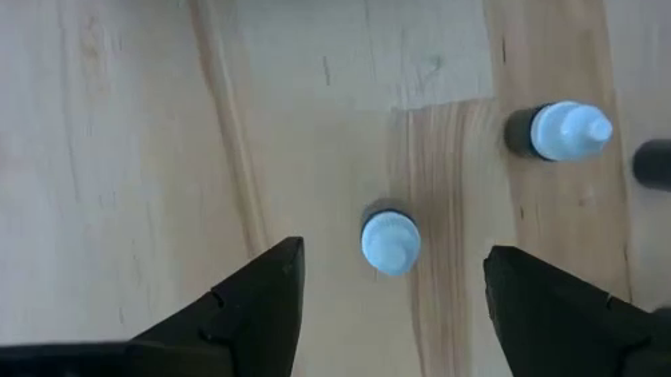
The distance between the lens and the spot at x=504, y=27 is 15.1cm.
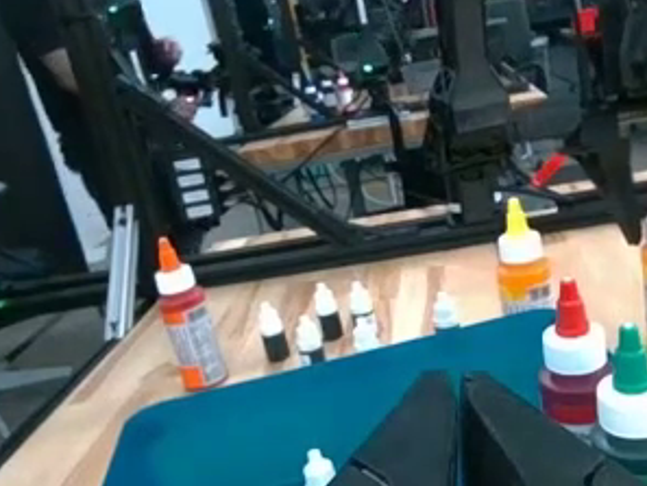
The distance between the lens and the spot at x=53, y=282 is 90.3cm.
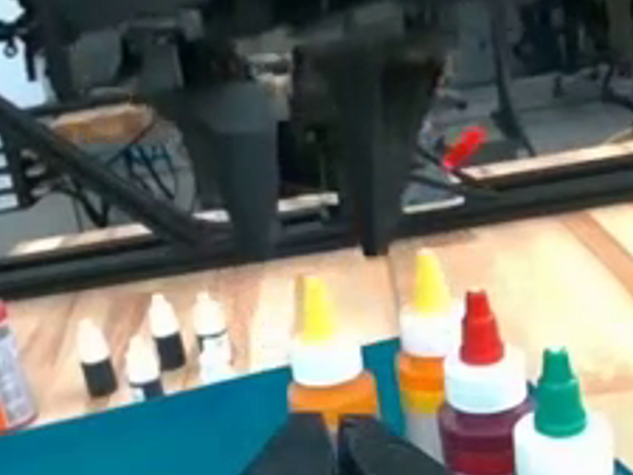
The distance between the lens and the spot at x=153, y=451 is 39.5cm.
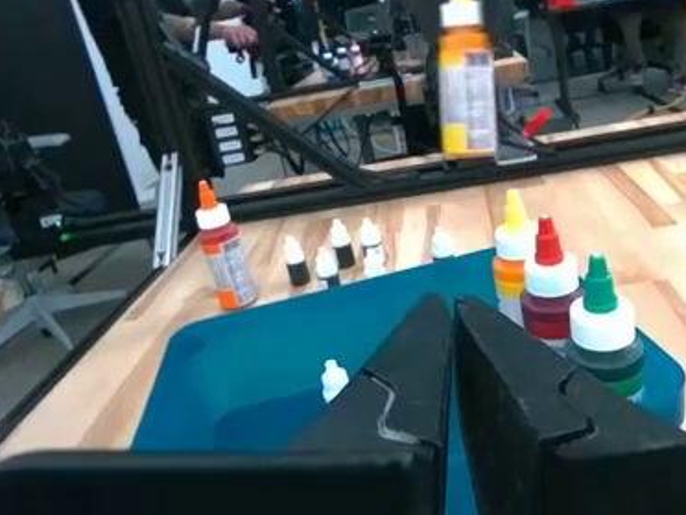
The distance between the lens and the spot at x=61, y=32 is 277.7cm.
